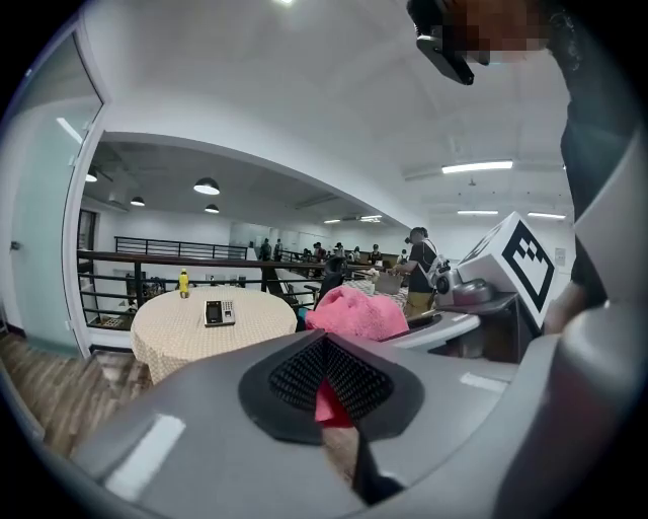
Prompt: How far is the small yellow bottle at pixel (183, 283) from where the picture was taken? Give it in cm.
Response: Around 98.0 centimeters

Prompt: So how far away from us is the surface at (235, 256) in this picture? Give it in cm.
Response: Around 799.1 centimeters

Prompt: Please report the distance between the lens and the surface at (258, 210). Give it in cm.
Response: Around 770.7 centimeters

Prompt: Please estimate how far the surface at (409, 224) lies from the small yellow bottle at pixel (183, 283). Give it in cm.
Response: Around 570.5 centimeters

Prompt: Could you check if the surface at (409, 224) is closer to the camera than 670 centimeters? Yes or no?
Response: Yes

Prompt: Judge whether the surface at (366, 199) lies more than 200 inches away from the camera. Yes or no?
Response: No

